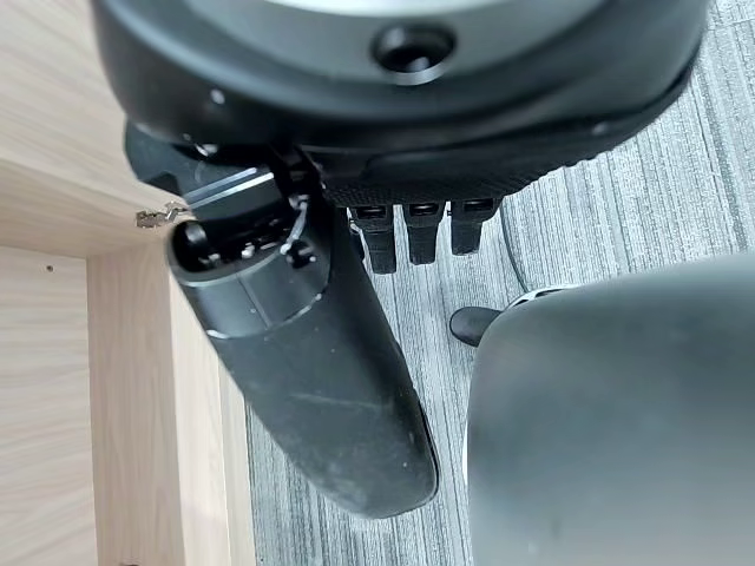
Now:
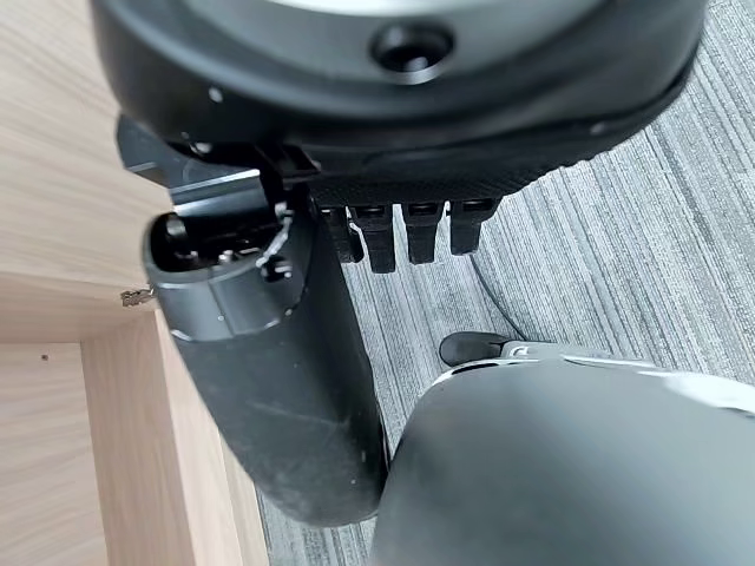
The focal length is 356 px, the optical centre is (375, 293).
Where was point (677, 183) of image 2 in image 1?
[724, 187]
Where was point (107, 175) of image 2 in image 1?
hidden
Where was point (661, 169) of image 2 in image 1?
[711, 170]
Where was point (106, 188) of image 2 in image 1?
hidden
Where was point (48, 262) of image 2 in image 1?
[68, 163]
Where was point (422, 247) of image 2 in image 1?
on the gripper
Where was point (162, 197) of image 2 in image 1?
hidden
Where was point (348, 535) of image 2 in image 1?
hidden
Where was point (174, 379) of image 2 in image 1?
[179, 309]
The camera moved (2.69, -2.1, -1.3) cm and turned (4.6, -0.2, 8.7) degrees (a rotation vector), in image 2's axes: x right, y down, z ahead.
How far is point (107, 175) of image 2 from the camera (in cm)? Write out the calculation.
Match in image 1: hidden, so can't triangulate
Estimated depth ≈ 34.2 cm
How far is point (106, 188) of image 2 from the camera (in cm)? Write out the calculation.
Match in image 1: hidden, so can't triangulate
Estimated depth ≈ 35.3 cm
